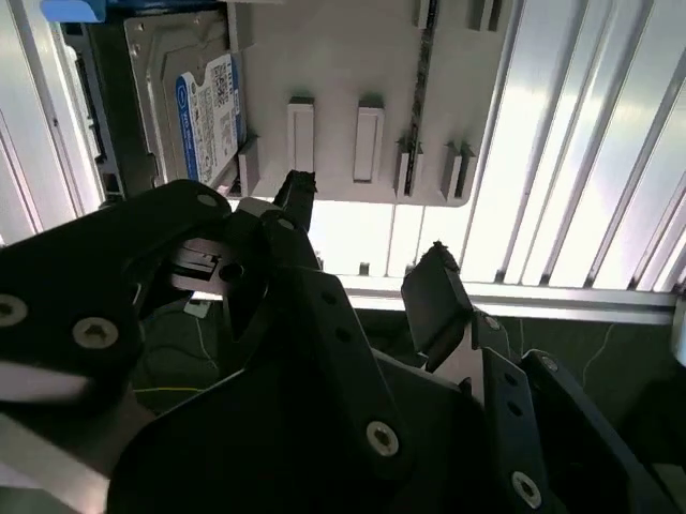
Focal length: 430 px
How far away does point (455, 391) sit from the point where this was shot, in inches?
3.6 inches
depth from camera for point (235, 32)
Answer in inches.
9.3 inches
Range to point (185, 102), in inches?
7.4 inches
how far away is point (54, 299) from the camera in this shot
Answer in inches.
2.5 inches
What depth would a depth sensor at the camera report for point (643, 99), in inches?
11.4 inches
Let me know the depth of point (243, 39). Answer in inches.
9.8 inches
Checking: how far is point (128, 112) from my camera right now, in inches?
6.0 inches
